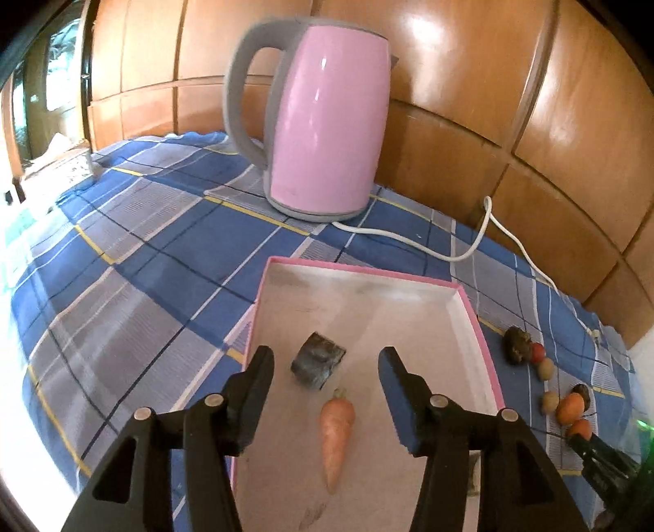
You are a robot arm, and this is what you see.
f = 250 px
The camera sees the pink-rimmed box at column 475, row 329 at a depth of 8in.
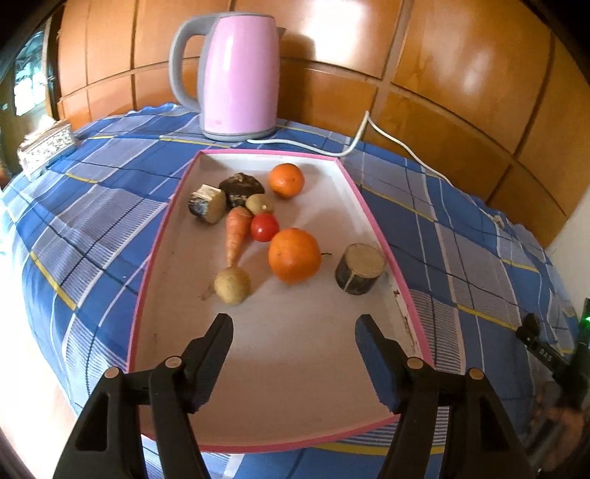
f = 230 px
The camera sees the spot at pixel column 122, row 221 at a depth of 8in.
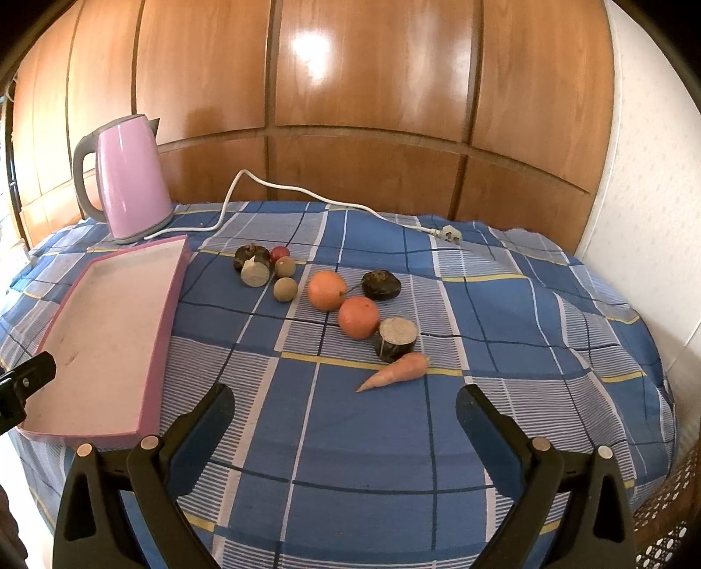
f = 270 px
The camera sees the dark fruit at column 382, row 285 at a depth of 11in.
